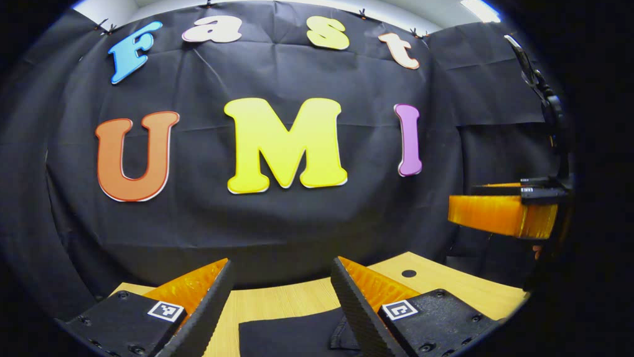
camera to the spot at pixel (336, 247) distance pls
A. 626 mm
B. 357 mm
A. 626 mm
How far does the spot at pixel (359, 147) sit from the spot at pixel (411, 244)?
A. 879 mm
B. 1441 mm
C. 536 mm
C. 536 mm
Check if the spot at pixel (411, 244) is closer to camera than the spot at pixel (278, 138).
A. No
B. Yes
A. No
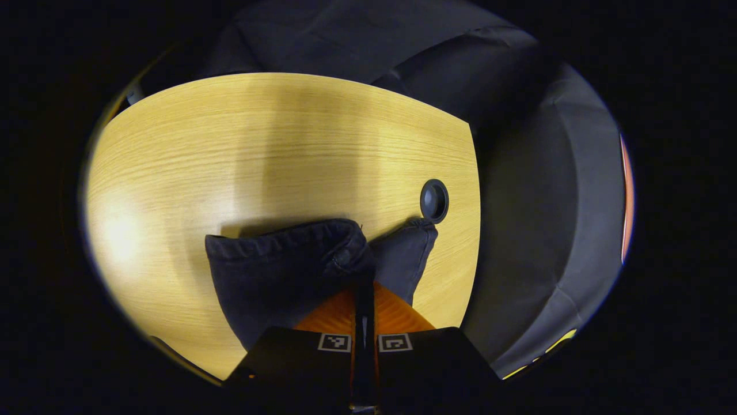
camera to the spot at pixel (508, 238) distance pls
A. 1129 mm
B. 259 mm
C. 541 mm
B. 259 mm
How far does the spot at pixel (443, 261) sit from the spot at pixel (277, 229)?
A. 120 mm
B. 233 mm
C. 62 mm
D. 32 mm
B. 233 mm
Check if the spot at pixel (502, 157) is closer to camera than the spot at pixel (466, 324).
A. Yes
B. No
A. Yes
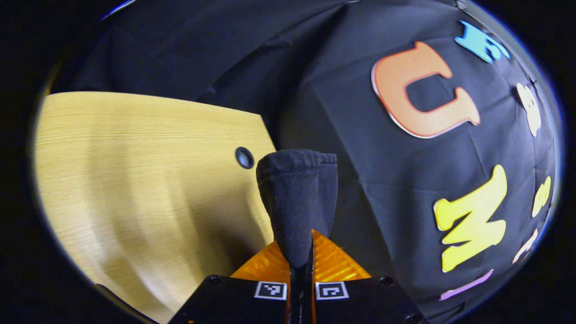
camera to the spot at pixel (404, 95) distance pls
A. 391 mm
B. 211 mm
A. 391 mm
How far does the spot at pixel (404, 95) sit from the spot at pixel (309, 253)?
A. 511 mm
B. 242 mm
A. 511 mm
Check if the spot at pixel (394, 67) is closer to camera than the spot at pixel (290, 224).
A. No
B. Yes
A. No
